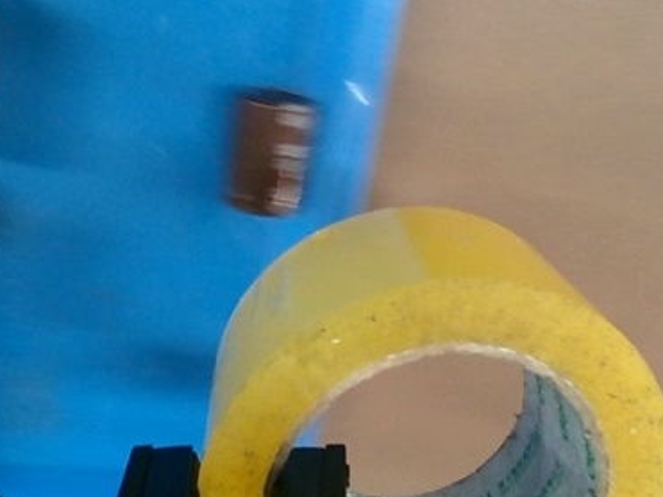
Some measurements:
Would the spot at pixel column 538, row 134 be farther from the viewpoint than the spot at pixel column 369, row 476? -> No.
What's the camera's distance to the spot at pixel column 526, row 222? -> 307 mm.
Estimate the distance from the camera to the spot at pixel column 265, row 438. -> 137 mm.
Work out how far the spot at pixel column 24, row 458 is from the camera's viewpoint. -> 313 mm.
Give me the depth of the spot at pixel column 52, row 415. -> 306 mm.
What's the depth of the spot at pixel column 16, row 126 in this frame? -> 252 mm.
